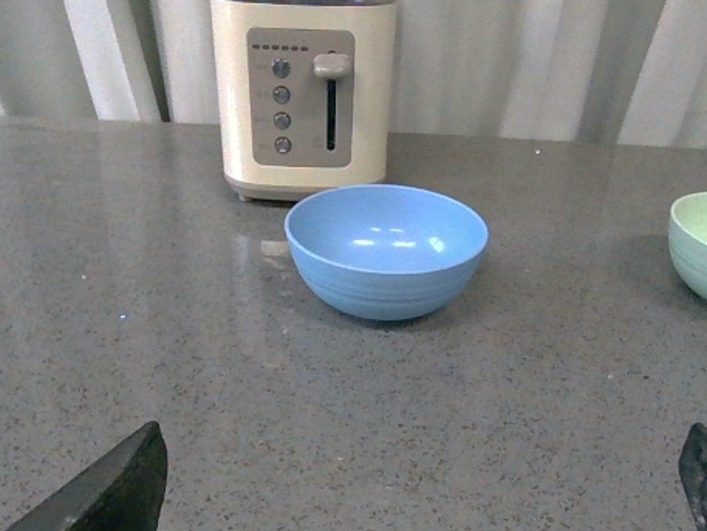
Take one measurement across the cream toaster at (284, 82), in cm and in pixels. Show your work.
True span ≈ 14.3 cm
Edge pixels: (217, 82), (390, 82)
Apparent span = 390 − 217 = 173 px
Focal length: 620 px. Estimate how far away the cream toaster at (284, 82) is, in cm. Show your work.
Depth = focal length × true span / apparent span = 620 × 14.3 / 173 = 51.2 cm
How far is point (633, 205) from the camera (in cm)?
61.2
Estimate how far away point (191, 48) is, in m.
0.73
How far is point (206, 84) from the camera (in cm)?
75.3
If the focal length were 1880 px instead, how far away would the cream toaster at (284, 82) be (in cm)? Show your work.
Depth = focal length × true span / apparent span = 1880 × 14.3 / 173 = 155.4 cm
